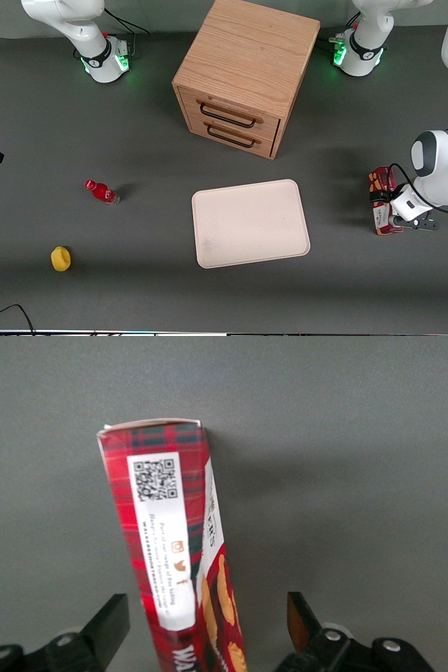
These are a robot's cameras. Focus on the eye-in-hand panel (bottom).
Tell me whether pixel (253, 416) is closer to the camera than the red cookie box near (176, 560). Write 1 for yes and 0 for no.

0

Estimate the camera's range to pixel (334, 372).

19.5 cm.

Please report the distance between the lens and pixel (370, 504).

22.0 cm.

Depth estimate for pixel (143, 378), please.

19.0 cm.

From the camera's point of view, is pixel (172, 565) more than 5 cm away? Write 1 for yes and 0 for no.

1

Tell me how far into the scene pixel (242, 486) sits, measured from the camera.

21.2 cm.

